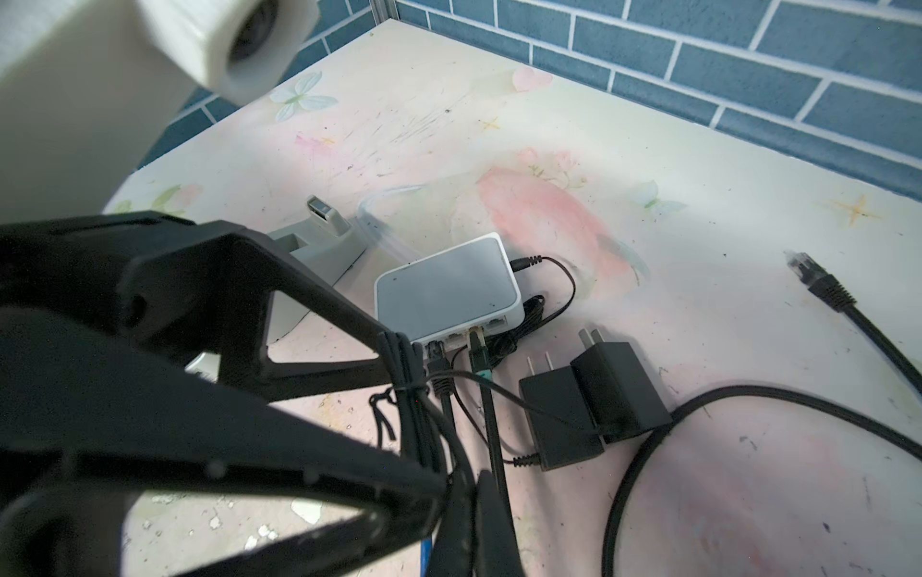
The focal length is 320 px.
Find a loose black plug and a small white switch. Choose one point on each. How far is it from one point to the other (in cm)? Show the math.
Loose black plug: at (818, 284), depth ≈ 22.5 cm
Small white switch: at (446, 287), depth ≈ 23.3 cm
Offset across the image ≈ 25.9 cm
Depth offset = 23.3 - 22.5 = 0.8 cm
Total distance = √(offset across the image² + depth offset²) = √(25.9² + 0.8²) = 25.9 cm
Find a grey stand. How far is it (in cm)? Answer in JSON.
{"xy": [319, 245], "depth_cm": 27.0}
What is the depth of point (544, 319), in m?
0.239
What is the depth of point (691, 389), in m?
0.211
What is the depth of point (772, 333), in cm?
22.2
